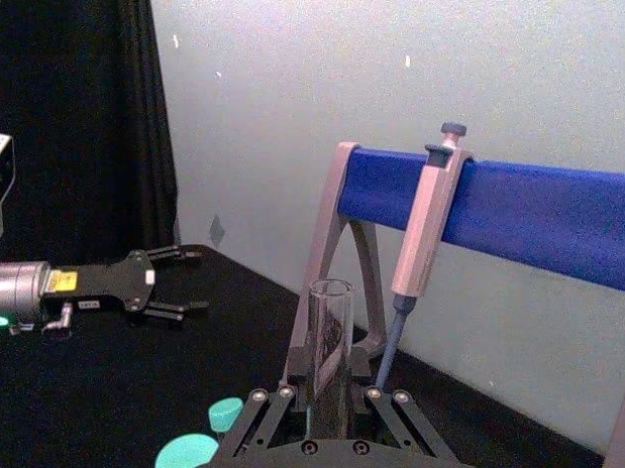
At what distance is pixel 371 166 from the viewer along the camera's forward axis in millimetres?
380

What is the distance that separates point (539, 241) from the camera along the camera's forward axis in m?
0.267

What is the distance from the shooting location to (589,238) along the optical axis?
24.5 centimetres

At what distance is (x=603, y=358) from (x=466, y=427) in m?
0.141

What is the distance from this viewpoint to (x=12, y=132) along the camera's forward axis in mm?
790

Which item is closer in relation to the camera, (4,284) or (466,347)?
(4,284)

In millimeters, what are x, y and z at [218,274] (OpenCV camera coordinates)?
(-181, 79, 765)

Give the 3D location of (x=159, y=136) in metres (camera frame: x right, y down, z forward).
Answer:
(-0.370, -0.235, 0.952)

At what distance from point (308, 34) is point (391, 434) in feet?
1.837

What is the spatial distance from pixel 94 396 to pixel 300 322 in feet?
0.808

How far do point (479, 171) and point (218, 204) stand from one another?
2.098 feet

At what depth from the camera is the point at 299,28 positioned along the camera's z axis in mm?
572

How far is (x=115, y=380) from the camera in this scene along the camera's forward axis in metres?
0.463

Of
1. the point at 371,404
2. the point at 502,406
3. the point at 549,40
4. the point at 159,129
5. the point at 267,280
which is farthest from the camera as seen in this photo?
the point at 159,129

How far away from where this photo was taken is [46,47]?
805mm

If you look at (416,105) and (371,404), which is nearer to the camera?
(371,404)

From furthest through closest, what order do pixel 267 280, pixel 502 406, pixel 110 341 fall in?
pixel 267 280
pixel 110 341
pixel 502 406

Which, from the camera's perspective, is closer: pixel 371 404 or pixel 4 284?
pixel 371 404

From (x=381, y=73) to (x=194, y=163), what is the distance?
547mm

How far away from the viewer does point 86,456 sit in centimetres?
36.2

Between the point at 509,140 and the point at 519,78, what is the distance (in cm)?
5.7

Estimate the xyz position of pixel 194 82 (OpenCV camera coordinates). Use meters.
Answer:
(-0.248, -0.320, 0.829)

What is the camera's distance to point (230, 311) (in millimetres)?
629
